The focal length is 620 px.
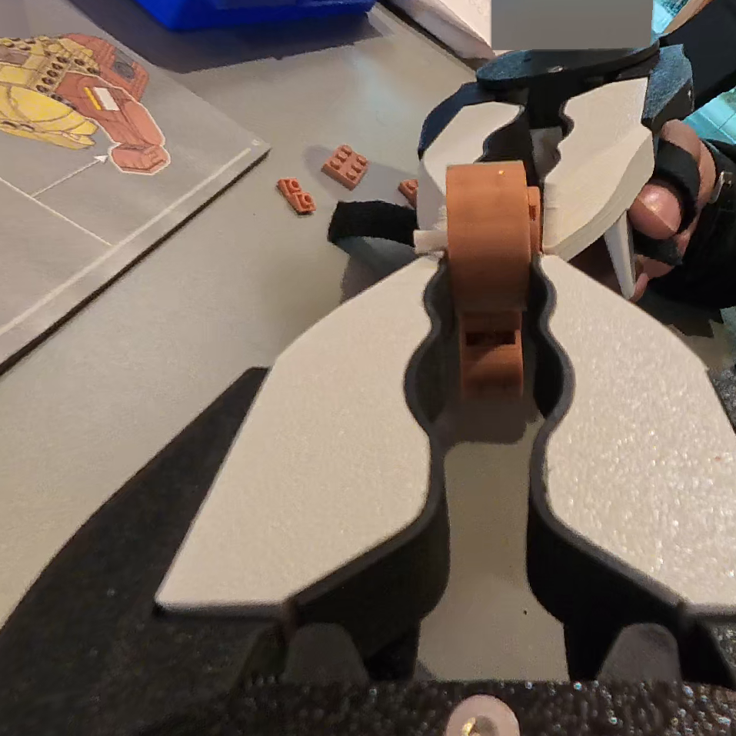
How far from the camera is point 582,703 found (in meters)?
0.051

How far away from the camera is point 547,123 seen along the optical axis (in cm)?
22.4

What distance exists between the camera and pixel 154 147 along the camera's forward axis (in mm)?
231

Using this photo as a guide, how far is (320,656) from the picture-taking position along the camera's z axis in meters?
0.062

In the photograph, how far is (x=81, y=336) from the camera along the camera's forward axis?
180 mm

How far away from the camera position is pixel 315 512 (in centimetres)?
7.6

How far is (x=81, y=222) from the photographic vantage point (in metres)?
0.197

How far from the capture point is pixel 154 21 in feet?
0.927

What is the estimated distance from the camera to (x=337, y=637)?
0.063 meters
